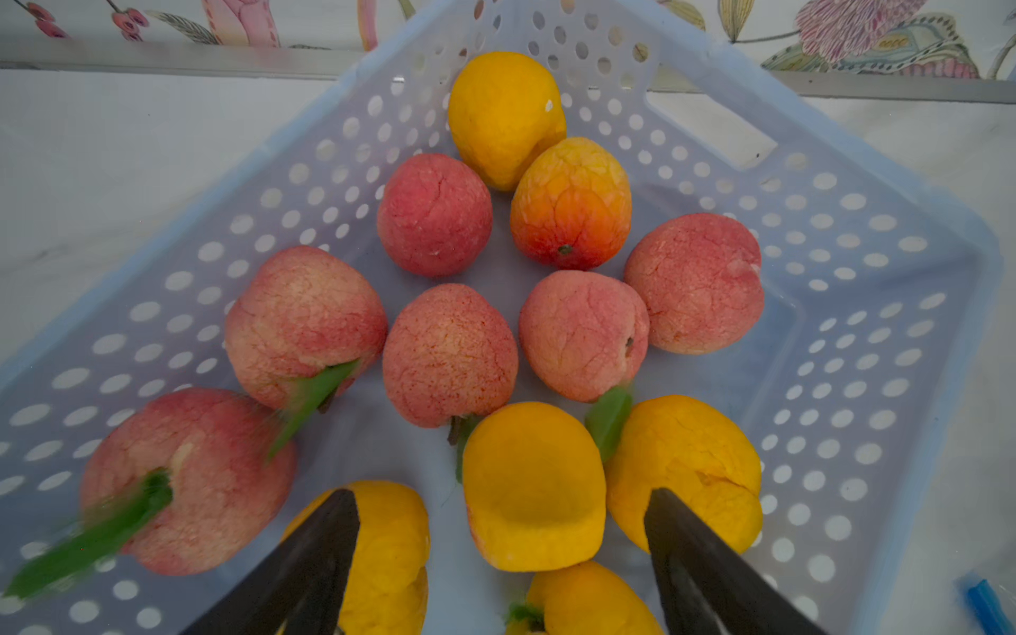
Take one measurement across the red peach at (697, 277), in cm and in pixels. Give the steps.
Physical size ~ 6.1 cm
Edge pixels: (674, 219), (725, 347)
Size in pixels = sqrt((725 - 674)**2 + (347 - 219)**2) = 138 px
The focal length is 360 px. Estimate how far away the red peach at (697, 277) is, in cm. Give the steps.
Distance = focal length * physical size / size in pixels = 360 * 6.1 / 138 = 15.9 cm
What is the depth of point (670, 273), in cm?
16.1
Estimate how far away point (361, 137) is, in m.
0.164
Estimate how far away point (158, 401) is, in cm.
13.4
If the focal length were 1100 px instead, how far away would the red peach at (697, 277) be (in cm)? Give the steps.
Distance = focal length * physical size / size in pixels = 1100 * 6.1 / 138 = 48.6 cm
